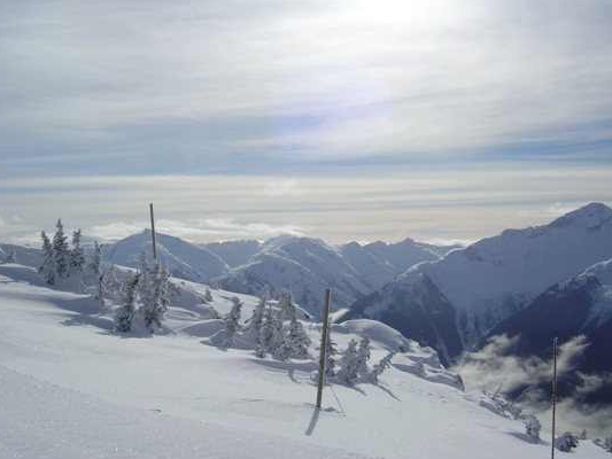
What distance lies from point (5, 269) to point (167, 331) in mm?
27385

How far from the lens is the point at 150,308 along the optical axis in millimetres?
46529

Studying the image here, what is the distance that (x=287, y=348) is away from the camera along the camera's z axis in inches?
1810

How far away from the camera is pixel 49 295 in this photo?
5038cm

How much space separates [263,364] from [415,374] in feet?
130

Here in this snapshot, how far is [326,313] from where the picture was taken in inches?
957

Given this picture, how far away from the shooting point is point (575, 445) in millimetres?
38105

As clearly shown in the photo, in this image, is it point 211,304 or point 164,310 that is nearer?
point 164,310

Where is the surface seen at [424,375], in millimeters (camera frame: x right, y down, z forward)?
(15584, 19299, 69911)

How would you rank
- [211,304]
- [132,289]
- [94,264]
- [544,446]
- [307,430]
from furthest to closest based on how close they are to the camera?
[211,304] > [94,264] > [132,289] > [544,446] > [307,430]

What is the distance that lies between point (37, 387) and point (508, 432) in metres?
32.3

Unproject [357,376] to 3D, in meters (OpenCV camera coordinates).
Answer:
(4.12, 11.79, 42.31)

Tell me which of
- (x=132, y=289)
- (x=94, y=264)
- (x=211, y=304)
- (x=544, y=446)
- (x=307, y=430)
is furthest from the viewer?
(x=211, y=304)

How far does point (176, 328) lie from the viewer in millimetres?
50474

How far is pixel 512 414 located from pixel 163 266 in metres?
47.3

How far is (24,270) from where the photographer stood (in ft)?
209

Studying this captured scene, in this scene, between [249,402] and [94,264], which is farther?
[94,264]

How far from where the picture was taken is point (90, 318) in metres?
46.0

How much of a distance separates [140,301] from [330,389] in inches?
862

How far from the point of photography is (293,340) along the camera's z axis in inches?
2005

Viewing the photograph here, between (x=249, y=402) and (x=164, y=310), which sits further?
(x=164, y=310)

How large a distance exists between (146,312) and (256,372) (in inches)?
713

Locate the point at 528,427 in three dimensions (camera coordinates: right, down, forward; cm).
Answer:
(1586, 1410, 3792)
